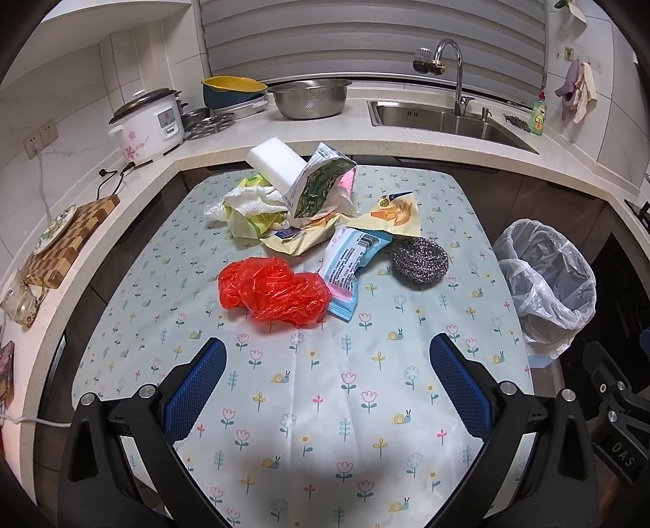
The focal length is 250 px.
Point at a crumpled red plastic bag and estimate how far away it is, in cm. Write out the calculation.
Position in the image: (275, 293)
Opposite edges: (270, 322), (278, 257)
Span in pixels = √((278 - 270)² + (322 - 257)²) = 65 px
Real span ≈ 7.1 cm
Depth = focal length × real span / span in pixels = 250 × 7.1 / 65 = 27.3 cm
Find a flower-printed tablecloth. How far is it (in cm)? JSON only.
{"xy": [325, 406], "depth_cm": 22.6}
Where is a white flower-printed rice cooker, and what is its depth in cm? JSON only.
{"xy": [148, 126], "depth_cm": 53.4}
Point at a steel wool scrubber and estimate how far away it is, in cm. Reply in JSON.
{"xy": [421, 259], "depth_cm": 30.7}
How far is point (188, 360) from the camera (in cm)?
26.7
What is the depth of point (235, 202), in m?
0.343
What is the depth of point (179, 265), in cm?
39.1
